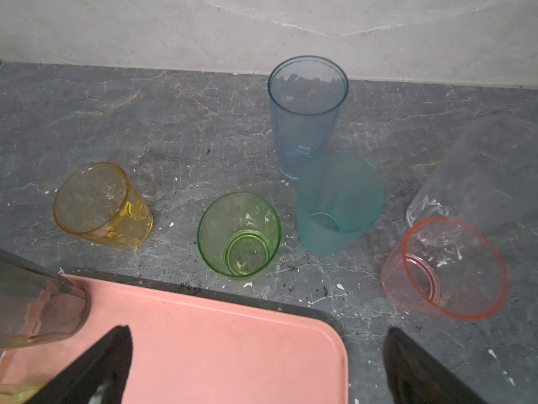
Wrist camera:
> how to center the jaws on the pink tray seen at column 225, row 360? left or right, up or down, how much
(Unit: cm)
In the plane at right angles to the fingers, the tool must move to align with the pink tray seen at column 225, row 360 by 3.1 cm left and 19.5 cm down.
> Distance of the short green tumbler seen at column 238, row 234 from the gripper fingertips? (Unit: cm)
From the end effector fingertips to the short green tumbler seen at column 238, row 234 it is 24.9 cm.
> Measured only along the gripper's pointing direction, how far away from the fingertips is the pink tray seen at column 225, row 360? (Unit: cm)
The along-axis distance from the fingertips to the pink tray seen at column 225, row 360 works out to 11.2 cm.
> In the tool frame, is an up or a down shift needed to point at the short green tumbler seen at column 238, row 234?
For pointing at the short green tumbler seen at column 238, row 234, the required vertical shift in the gripper's frame is down.
